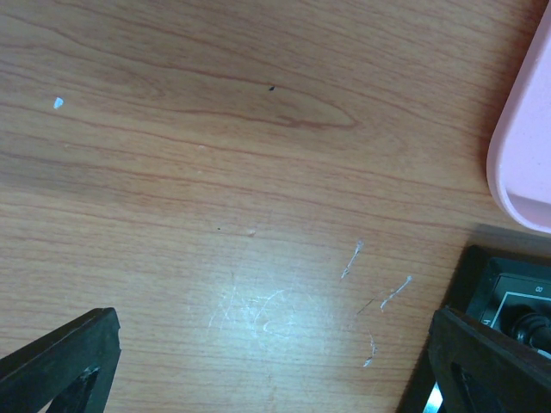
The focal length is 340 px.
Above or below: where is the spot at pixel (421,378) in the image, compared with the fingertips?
Below
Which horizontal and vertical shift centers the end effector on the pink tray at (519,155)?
Right by 4.2 in and up by 1.2 in
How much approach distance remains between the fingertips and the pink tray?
Approx. 2.8 in
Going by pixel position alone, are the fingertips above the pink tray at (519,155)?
No
